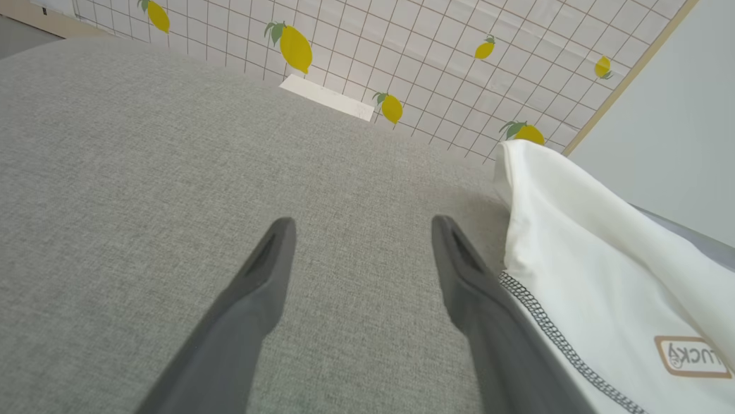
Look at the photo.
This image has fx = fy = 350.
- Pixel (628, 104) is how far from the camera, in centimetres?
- It's roughly 89.2 centimetres from the lens.
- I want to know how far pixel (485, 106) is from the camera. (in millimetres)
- Roughly 780 millimetres from the viewpoint.
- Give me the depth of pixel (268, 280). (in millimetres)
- I'd say 85 millimetres.
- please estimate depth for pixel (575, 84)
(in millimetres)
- I'd say 721 millimetres.
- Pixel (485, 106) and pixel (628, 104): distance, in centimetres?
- About 41.5 centimetres apart.
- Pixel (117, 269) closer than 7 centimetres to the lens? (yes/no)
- No
